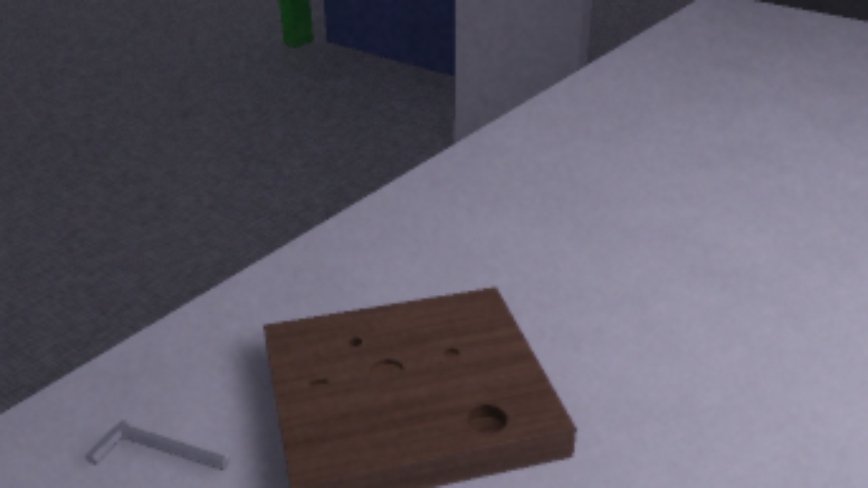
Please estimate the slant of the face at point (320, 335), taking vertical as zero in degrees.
90
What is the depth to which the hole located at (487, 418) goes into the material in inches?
0.4
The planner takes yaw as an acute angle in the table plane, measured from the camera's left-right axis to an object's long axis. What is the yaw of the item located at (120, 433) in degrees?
23
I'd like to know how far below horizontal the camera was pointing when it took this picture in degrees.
32
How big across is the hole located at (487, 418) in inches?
0.8
